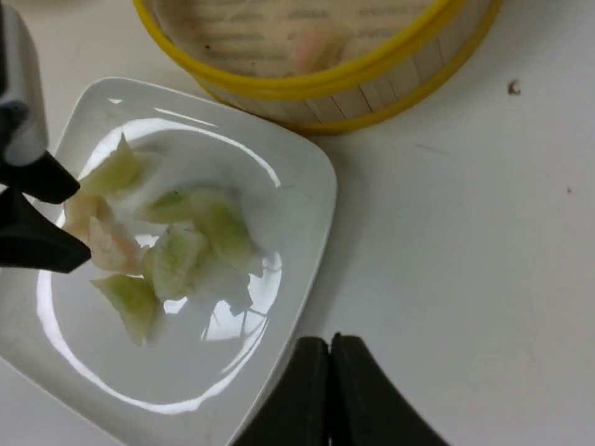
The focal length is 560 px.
(1) Where along the depth axis is the spot at x=186, y=344, counting from the camera?
Solution: 0.395m.
(2) Camera distance of the spot at x=25, y=74?
Solution: 0.258m.
(3) is the spot at x=436, y=121 closer than 0.48m to the camera
Solution: Yes.
(4) What's the straight distance from the spot at x=513, y=417 over to the spot at x=436, y=121?
Solution: 0.190m.
(5) Depth to the spot at x=489, y=194, please.
Solution: 0.351m.
(6) How far away does the spot at x=513, y=417 sit from the point where this was shot?
Solution: 0.320m.
